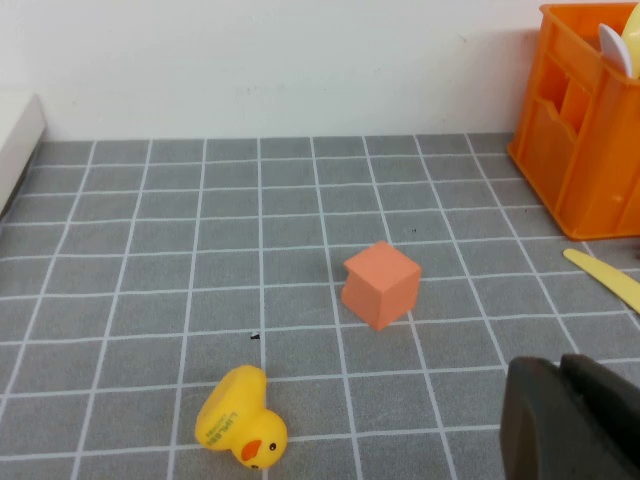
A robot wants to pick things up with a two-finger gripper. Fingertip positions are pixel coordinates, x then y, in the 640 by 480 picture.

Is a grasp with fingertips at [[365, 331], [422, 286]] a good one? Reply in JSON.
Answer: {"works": true}

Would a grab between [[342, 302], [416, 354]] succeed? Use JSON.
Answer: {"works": false, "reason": "finger_hits_object"}

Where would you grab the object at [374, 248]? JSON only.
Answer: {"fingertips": [[321, 311], [427, 275]]}

